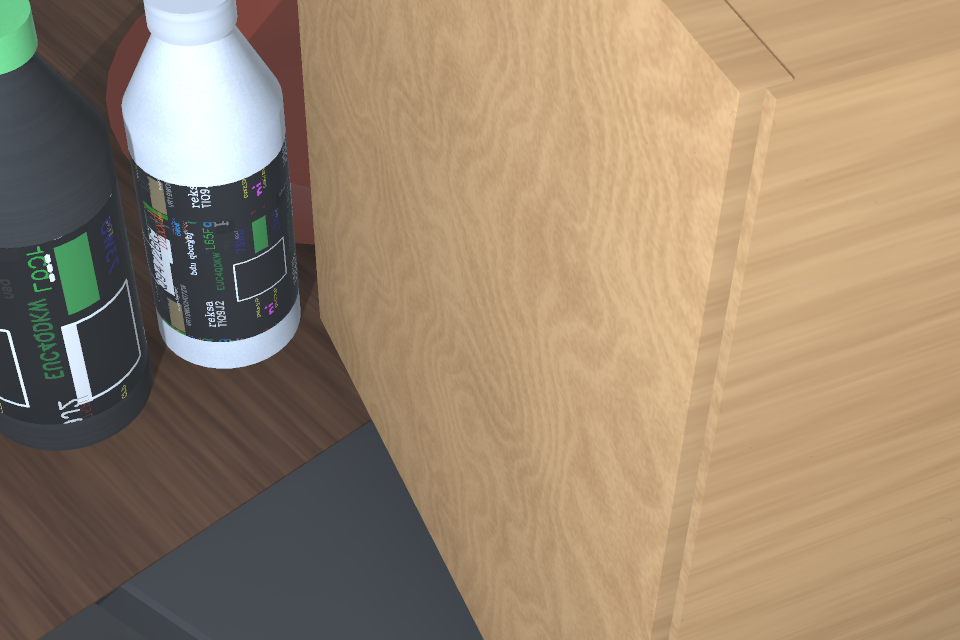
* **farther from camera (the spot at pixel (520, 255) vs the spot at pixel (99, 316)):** The spot at pixel (99, 316).
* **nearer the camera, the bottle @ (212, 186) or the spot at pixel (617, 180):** The spot at pixel (617, 180).
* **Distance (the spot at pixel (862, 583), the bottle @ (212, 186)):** 268 mm.
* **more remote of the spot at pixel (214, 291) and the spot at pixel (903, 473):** The spot at pixel (214, 291).
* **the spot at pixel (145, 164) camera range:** 588 mm.
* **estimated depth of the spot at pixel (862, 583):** 434 mm.
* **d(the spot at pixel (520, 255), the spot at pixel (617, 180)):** 75 mm.
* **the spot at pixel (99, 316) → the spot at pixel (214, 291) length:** 50 mm.
